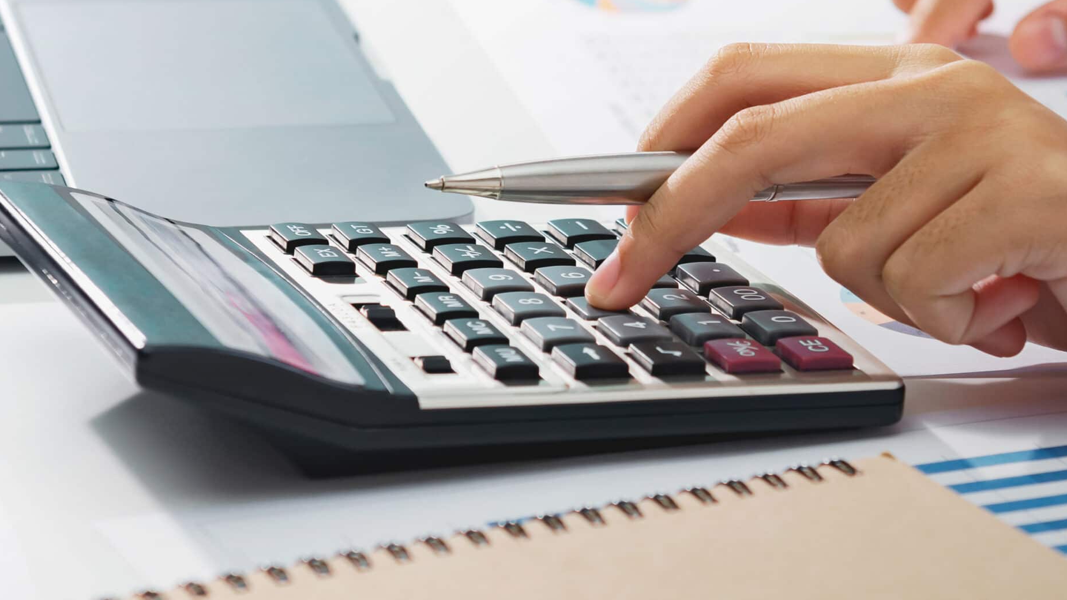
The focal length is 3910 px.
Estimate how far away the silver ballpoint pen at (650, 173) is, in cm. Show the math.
Edges: (428, 181), (873, 181)
Actual size across the view ≈ 11.4 cm
Size in pixels = 873 - 428 = 445 px
Depth = focal length × actual size / size in pixels = 3910 × 11.4 / 445 = 100.2 cm
